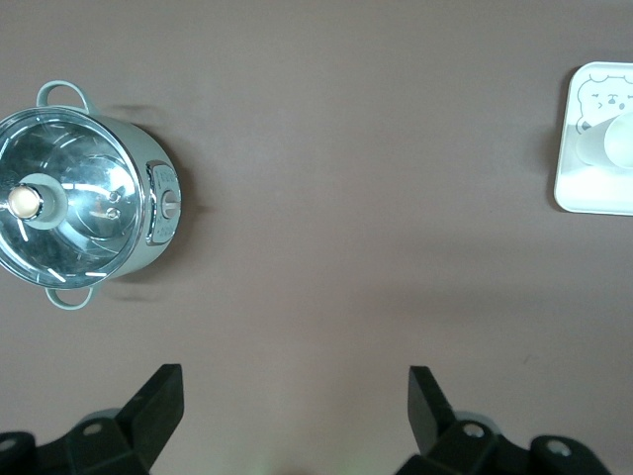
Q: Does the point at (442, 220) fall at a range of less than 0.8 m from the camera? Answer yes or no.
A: Yes
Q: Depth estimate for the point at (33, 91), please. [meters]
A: About 0.617 m
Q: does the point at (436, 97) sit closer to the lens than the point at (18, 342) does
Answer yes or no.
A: Yes
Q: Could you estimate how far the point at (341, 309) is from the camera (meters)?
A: About 0.640 m
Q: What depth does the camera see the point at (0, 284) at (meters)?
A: About 0.667 m
